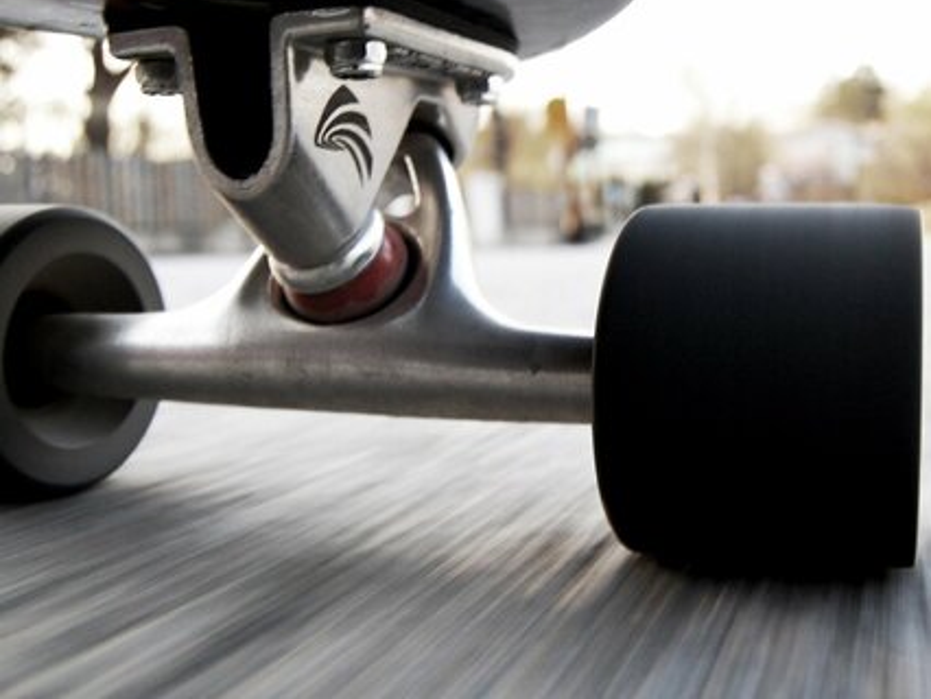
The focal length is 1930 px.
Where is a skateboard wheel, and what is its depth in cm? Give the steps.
Pixel: (763, 389)
Edges: (763, 210), (763, 569)
Size in the image = 569 - 210 = 359 px
Actual size ≈ 6.7 cm
Distance = focal length * actual size / size in the image = 1930 * 6.7 / 359 = 36.0 cm
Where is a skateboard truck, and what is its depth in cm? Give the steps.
Pixel: (344, 359)
Edges: (38, 354), (588, 337)
Size in the image = sqrt((588 - 38)^2 + (354 - 337)^2) = 550 px
Actual size ≈ 11.6 cm
Distance = focal length * actual size / size in the image = 1930 * 11.6 / 550 = 40.7 cm
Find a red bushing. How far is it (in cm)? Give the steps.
Pixel: (357, 287)
Edges: (302, 317), (407, 256)
Size in the image = sqrt((407 - 302)^2 + (317 - 256)^2) = 121 px
Actual size ≈ 2.6 cm
Distance = focal length * actual size / size in the image = 1930 * 2.6 / 121 = 41.5 cm
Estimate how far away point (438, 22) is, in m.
0.391
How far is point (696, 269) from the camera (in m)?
0.367
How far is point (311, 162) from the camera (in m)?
0.387
